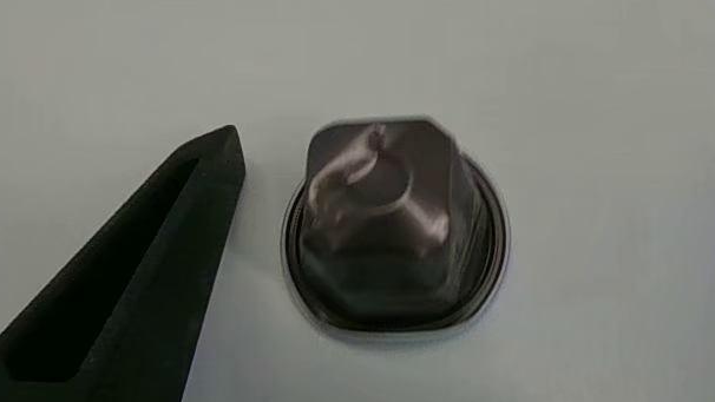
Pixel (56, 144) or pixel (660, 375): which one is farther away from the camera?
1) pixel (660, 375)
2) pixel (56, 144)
2
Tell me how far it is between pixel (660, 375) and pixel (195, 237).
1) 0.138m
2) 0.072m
2
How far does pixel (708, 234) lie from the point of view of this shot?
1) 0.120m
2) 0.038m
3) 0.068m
1
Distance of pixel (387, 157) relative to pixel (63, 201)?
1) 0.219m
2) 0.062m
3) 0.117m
2
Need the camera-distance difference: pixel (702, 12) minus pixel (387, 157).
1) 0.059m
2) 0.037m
2
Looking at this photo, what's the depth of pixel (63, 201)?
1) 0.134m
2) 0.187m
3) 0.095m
1
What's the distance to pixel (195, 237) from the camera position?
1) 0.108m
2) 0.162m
1
